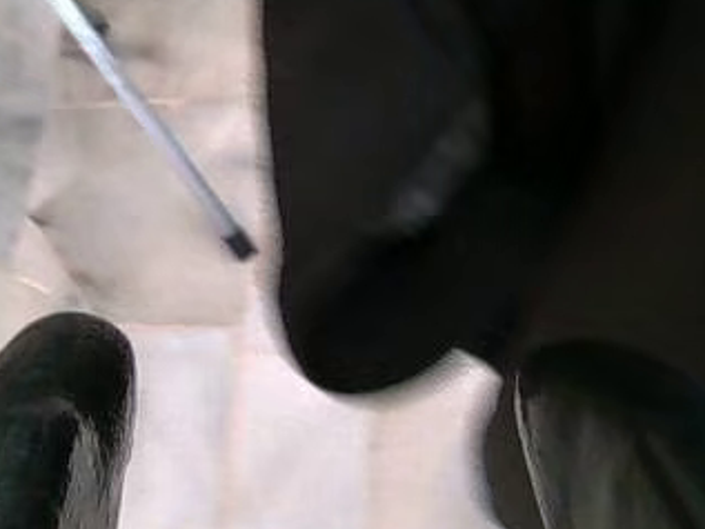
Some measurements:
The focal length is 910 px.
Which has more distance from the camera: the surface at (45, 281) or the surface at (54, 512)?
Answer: Looks like the surface at (45, 281).
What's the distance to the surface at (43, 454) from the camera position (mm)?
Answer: Depth: 65 mm.
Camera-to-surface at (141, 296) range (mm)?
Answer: Looks like 947 mm.
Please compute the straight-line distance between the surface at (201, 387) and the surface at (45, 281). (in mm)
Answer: That's roughly 245 mm.
